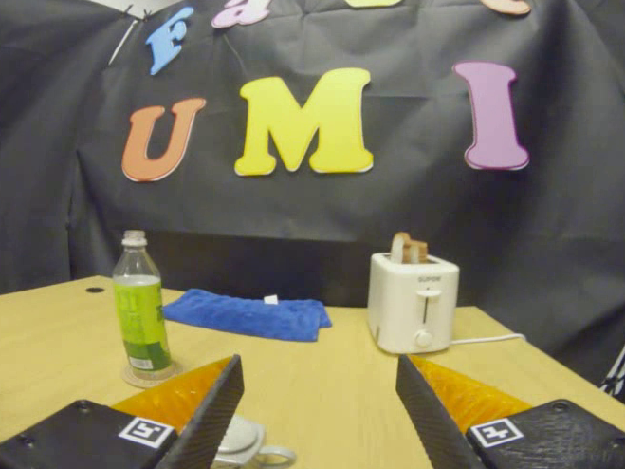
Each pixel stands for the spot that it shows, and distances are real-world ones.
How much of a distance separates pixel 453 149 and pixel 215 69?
2.720 feet

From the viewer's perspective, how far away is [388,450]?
0.700 ft

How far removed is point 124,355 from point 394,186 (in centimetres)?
66.5

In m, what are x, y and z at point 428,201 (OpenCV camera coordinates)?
(0.268, -0.089, 0.687)

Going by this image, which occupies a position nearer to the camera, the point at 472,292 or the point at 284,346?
the point at 284,346

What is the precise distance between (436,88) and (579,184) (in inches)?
17.83

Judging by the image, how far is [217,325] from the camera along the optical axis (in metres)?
0.554

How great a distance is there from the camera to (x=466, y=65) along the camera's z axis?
0.615 m

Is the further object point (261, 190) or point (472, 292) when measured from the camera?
point (261, 190)

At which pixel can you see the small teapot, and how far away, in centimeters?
(240,451), 14.8 centimeters

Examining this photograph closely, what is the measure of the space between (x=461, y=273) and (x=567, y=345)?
0.400 m

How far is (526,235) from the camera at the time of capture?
2.045 feet

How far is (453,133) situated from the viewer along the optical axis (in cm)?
64.6

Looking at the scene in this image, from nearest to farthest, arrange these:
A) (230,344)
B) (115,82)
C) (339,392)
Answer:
(339,392), (230,344), (115,82)

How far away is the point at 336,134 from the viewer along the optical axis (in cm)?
75.2

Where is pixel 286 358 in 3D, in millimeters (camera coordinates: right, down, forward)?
(-39, 212, 440)

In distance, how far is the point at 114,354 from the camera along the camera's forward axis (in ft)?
1.196

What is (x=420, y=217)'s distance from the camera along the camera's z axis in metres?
0.696
